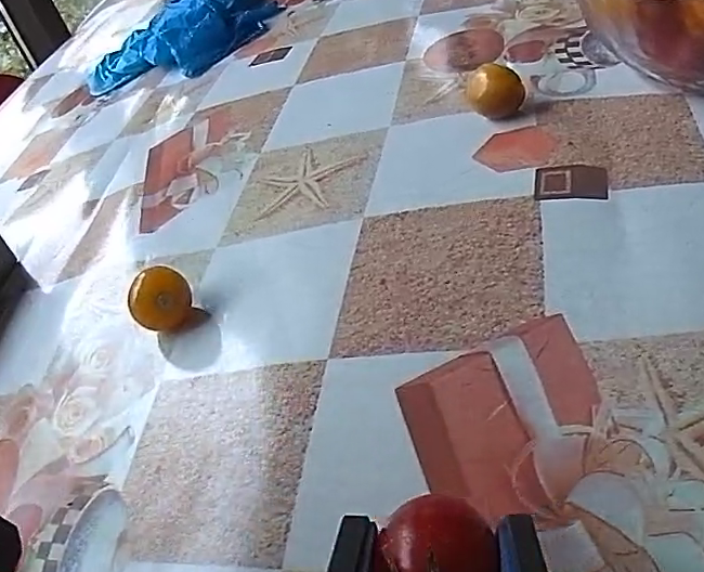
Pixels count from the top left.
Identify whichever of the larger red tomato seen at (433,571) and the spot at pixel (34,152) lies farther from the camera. the spot at pixel (34,152)
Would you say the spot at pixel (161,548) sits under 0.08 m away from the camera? No
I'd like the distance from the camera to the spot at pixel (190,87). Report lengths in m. About 0.417 m from the camera.
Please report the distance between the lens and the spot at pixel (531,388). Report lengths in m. About 0.169 m.
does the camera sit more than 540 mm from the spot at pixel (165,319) No
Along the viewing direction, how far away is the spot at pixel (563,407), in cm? It's 16.1 cm away.
